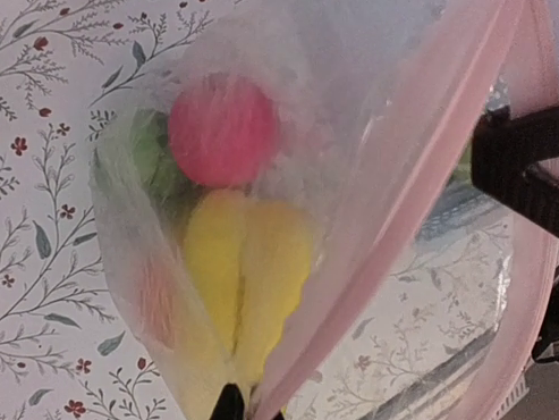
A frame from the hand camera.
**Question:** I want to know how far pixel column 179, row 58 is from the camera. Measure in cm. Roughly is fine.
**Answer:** 34 cm

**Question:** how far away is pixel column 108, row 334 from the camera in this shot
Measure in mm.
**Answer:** 306 mm

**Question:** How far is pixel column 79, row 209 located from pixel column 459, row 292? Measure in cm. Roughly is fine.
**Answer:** 41 cm

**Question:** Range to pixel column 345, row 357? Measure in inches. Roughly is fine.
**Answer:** 15 in

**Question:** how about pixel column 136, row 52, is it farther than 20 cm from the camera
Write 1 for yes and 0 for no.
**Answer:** 1

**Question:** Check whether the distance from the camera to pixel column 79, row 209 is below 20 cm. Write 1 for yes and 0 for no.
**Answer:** 0

